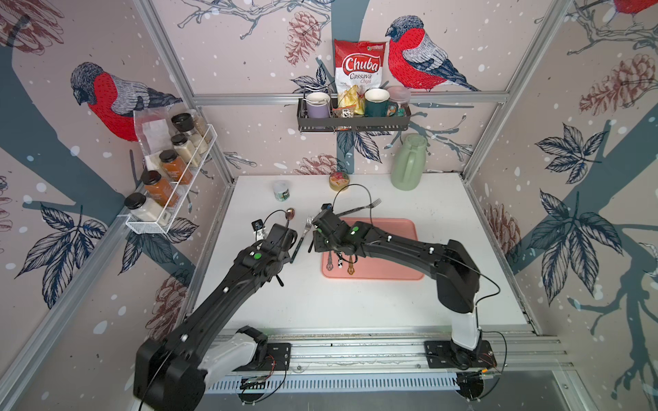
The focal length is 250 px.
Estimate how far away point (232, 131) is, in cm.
108.6
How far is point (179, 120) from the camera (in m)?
0.800
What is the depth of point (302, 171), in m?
1.257
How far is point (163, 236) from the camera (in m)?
0.811
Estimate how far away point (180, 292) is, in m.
0.890
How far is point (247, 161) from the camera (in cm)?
120.8
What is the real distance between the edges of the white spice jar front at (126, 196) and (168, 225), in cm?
11.5
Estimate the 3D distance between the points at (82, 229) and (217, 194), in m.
0.639
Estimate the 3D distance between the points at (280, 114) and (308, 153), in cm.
23.2
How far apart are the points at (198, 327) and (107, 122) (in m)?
0.571
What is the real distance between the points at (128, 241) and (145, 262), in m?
0.093
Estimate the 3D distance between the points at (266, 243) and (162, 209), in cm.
29.4
